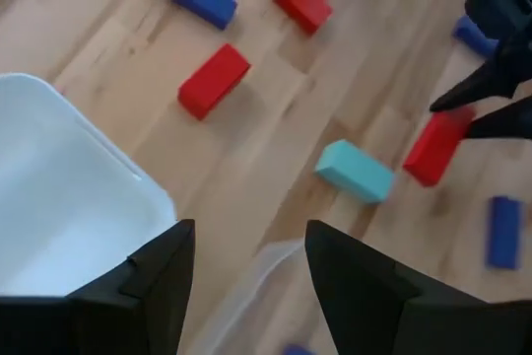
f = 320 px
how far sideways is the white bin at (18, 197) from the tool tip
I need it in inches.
left: 6.9

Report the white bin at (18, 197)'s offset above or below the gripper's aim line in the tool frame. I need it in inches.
down: 1.7

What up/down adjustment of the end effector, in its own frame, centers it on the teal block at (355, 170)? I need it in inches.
down: 1.3

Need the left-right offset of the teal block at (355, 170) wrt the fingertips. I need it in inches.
right: 4.1

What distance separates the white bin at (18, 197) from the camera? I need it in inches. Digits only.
9.8

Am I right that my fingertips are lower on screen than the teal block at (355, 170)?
yes

